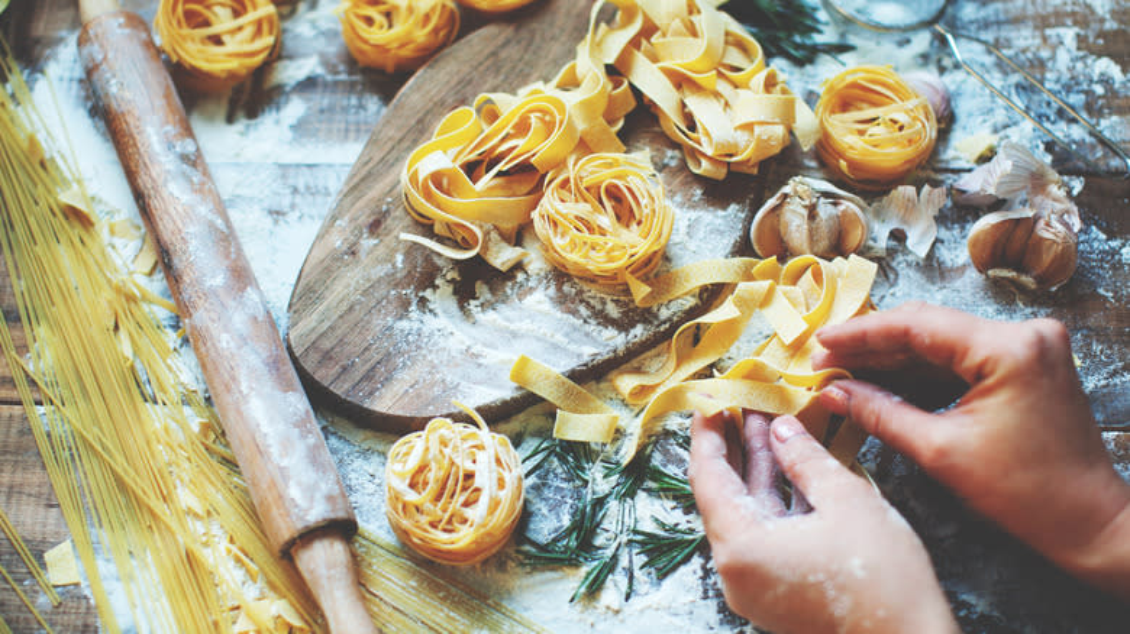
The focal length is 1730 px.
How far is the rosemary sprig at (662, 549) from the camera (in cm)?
72.5
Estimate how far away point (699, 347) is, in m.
0.75
